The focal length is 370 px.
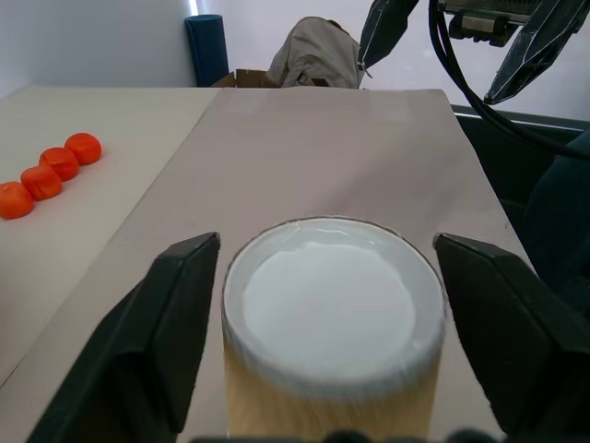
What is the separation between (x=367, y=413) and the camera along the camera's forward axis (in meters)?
0.071

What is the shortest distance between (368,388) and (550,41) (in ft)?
0.405

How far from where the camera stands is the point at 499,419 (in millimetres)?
71

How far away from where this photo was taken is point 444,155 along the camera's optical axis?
0.461 meters

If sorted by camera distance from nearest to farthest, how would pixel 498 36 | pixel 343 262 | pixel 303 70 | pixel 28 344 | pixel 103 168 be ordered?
pixel 343 262 → pixel 498 36 → pixel 28 344 → pixel 103 168 → pixel 303 70

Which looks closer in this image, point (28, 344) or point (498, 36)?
point (498, 36)

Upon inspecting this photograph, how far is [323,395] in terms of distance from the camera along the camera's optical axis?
69 mm

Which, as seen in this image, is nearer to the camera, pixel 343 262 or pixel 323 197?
pixel 343 262

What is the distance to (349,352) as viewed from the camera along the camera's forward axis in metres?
0.072

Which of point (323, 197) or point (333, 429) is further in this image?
point (323, 197)

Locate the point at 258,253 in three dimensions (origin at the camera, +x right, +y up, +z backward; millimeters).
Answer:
(-9, -8, -95)

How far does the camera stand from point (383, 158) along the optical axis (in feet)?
1.504

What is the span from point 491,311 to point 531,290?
10 millimetres

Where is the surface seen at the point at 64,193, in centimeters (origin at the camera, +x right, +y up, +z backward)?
(-27.0, 3.5, -42.3)

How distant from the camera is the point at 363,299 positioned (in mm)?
83

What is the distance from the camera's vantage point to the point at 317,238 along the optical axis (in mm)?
99

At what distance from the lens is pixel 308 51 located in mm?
1110

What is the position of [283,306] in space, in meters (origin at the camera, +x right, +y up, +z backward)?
(-0.003, -0.019, -0.082)

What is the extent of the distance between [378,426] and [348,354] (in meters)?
0.017

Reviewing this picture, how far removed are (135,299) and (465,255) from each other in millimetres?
72

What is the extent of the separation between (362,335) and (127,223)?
1.158 feet

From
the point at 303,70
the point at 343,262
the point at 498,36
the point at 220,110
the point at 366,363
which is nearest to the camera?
the point at 366,363

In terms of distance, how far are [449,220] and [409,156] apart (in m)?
0.130
